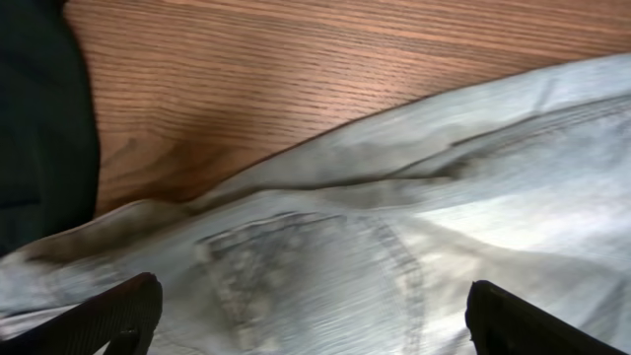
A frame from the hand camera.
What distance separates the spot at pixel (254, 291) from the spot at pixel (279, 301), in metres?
0.02 metres

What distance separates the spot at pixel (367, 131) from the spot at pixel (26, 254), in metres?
0.24 metres

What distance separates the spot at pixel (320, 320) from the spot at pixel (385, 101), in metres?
0.18 metres

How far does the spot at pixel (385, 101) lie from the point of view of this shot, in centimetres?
23 centimetres

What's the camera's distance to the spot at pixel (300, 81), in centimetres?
22 centimetres

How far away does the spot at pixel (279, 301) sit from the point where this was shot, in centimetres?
24 centimetres

